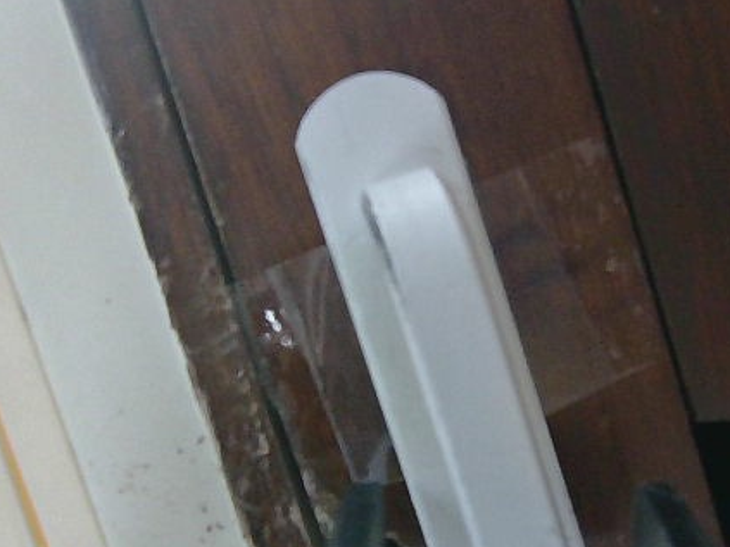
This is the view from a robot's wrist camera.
I'm trying to tell which is farther from the camera, the surface at (x=320, y=299) or the handle at pixel (x=453, y=418).
the surface at (x=320, y=299)
Can you tell me which is farther away, the surface at (x=475, y=35) or the surface at (x=520, y=509)?
the surface at (x=475, y=35)
Find the distance between the surface at (x=623, y=209) and the handle at pixel (x=453, y=418). A rough figure will do.
6 centimetres
i need the depth for the surface at (x=363, y=188)
A rough figure will do.
15 centimetres
